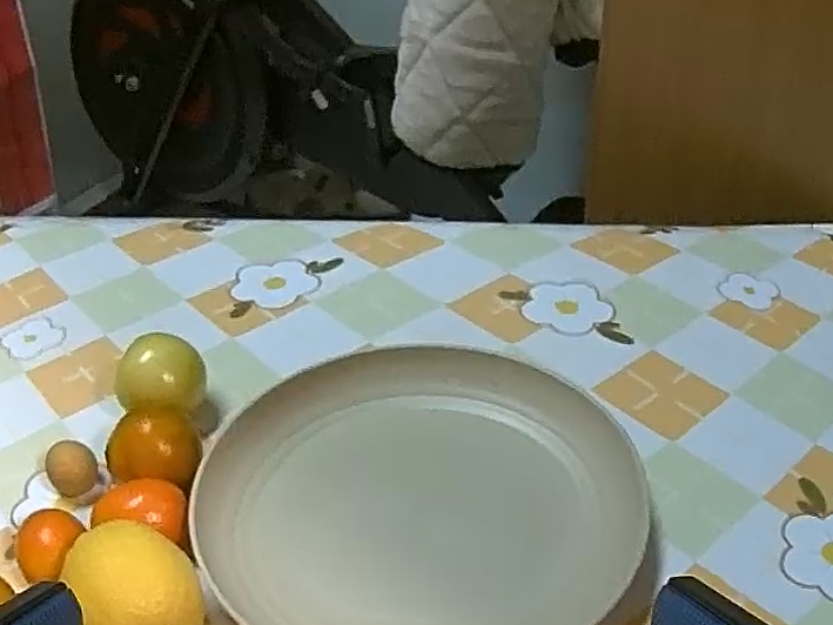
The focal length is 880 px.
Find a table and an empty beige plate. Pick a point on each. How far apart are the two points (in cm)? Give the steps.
Table: pixel (819, 383), depth ≈ 44.2 cm
Empty beige plate: pixel (420, 536), depth ≈ 37.4 cm
Difference in the image plane ≈ 23.7 cm
Depth difference = 44.2 − 37.4 = 6.8 cm
Total distance = √(difference in the image plane² + depth difference²) = √(23.7² + 6.8²) = 24.7 cm
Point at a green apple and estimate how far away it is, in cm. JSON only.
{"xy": [161, 374], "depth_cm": 41.7}
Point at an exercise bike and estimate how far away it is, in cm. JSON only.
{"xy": [196, 31], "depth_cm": 124.3}
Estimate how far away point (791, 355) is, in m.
0.461
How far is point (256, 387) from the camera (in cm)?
46.4
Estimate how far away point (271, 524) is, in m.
0.382
